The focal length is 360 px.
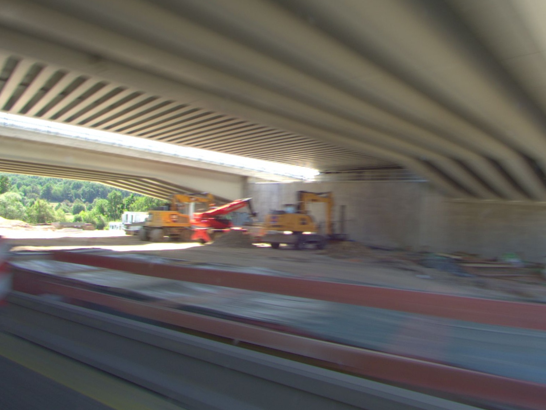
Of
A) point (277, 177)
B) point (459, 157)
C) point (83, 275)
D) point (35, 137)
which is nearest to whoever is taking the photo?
point (83, 275)

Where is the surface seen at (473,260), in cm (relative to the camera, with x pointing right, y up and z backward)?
(1264, -334, -2184)

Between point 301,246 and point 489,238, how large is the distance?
45.5ft

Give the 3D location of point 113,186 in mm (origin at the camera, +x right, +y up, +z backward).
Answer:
(-17270, 1939, -39699)

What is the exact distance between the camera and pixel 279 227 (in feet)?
78.0

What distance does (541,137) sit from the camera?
15140 mm

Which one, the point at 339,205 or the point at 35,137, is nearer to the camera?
the point at 35,137

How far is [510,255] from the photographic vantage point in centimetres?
2097

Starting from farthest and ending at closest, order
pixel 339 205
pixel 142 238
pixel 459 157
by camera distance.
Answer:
pixel 339 205 → pixel 142 238 → pixel 459 157

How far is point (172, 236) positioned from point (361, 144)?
787 inches

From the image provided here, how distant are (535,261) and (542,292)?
1005 cm

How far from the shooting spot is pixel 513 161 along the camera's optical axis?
1746 centimetres

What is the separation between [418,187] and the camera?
28244 millimetres

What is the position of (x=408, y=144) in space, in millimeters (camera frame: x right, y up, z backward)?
(6520, 2776, -16882)

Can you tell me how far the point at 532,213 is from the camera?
78.2ft

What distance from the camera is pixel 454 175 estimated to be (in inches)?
835

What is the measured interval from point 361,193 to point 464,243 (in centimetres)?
907

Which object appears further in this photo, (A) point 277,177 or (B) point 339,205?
(A) point 277,177

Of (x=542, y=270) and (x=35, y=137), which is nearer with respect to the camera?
(x=542, y=270)

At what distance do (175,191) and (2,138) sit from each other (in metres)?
15.6

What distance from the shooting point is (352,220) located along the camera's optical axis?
31157 millimetres

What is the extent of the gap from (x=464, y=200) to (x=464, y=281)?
13.2 meters

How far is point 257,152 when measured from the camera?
93.6ft
